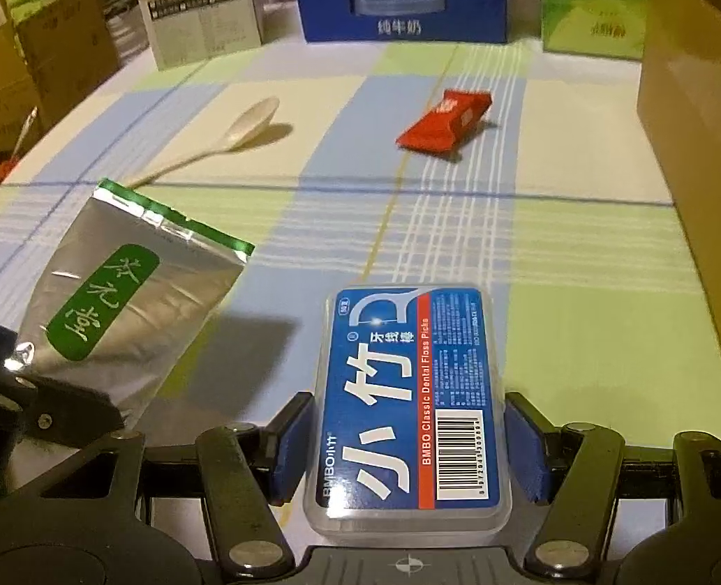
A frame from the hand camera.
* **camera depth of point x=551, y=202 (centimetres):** 29.8
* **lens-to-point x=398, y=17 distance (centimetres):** 48.8
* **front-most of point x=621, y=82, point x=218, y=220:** point x=218, y=220
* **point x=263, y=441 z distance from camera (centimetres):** 10.1
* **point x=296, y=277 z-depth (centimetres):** 28.3
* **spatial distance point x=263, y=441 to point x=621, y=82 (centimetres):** 44.7
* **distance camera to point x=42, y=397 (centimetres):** 13.7
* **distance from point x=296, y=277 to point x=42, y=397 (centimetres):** 16.4
